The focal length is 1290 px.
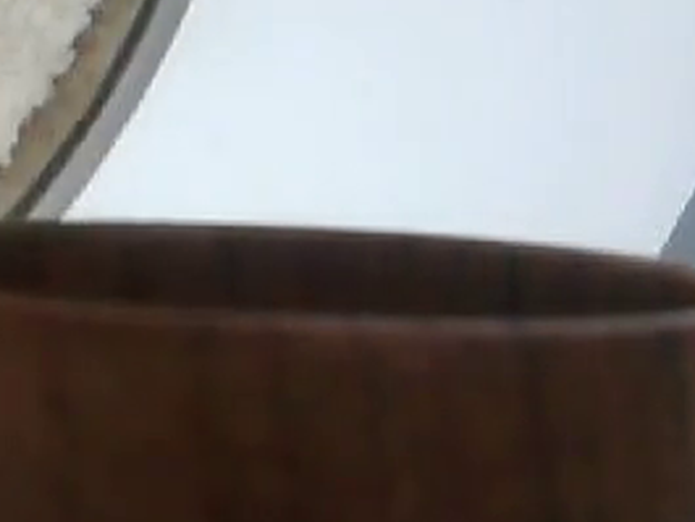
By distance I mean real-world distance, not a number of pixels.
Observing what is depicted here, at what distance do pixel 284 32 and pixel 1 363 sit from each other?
221mm

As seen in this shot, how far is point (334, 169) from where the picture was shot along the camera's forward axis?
0.317 meters

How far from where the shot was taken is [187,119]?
0.893 feet

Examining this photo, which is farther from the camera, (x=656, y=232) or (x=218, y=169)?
(x=656, y=232)

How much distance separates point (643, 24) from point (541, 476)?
337mm

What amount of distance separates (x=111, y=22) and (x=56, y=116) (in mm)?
17

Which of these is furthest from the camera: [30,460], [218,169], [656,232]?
[656,232]

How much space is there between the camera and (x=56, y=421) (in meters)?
0.066

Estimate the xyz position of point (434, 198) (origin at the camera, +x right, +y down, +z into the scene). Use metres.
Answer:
(0.023, -0.017, 0.354)

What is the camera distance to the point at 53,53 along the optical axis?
0.648ft

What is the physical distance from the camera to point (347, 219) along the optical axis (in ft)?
1.084

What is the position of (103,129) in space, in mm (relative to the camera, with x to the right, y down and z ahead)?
(-41, -22, 215)

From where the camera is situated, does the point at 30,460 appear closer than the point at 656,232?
Yes

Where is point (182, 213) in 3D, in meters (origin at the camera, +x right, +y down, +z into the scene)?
(-0.037, -0.011, 0.285)

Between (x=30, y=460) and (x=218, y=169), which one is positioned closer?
(x=30, y=460)

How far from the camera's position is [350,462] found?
67mm

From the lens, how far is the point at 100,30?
0.663ft

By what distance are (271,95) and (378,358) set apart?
0.737ft

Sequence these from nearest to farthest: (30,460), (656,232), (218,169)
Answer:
(30,460)
(218,169)
(656,232)

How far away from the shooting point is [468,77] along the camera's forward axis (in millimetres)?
339

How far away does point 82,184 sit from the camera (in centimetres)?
21.8

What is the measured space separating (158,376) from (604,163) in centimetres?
36.2

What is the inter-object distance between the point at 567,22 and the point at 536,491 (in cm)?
30.3
